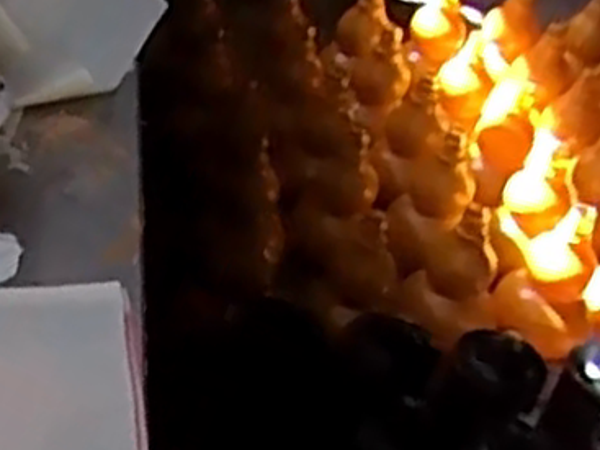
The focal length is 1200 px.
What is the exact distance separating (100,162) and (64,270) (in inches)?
3.57

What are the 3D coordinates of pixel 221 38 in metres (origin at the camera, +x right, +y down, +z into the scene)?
(-0.090, -0.213, 1.369)

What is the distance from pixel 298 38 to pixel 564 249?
0.405 meters

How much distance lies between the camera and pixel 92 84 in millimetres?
631

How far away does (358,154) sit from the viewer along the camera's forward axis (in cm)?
129.5

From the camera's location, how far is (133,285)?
1.722 feet

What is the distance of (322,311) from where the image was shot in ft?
3.936

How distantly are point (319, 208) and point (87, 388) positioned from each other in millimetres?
806

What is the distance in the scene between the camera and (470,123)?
1.522 m

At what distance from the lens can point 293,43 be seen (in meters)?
1.420

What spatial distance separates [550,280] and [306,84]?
14.35 inches

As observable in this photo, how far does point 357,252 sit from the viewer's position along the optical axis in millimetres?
1167

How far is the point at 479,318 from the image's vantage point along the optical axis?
47.33 inches

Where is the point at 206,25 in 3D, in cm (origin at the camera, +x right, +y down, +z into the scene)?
(-10.7, -23.0, 138.1)

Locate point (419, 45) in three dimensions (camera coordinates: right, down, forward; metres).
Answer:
(0.153, -0.234, 1.590)

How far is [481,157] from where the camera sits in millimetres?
1407

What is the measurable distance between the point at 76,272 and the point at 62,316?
0.026 m
